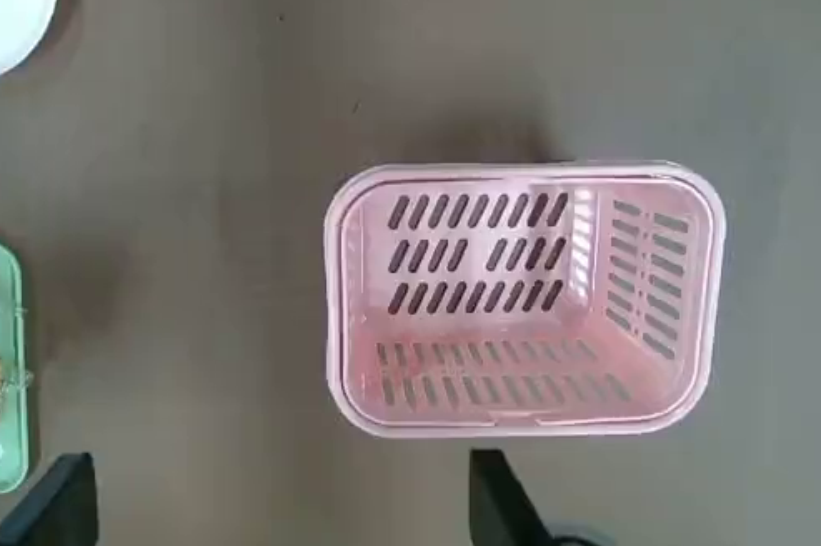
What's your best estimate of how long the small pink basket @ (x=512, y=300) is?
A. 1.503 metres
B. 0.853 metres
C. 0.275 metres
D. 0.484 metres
C
